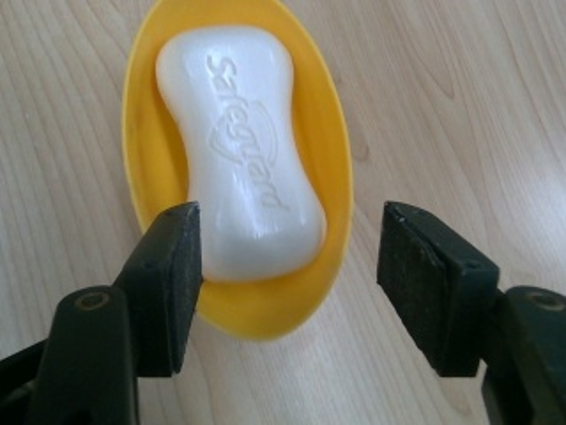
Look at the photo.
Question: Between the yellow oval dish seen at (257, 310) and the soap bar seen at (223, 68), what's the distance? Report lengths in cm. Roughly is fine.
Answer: 9 cm

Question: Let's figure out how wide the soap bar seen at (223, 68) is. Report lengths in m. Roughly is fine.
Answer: 0.04 m

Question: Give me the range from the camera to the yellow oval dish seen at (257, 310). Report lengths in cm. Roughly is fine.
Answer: 13 cm

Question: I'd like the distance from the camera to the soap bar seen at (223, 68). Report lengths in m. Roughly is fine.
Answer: 0.14 m

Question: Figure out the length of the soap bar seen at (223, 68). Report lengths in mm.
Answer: 96 mm

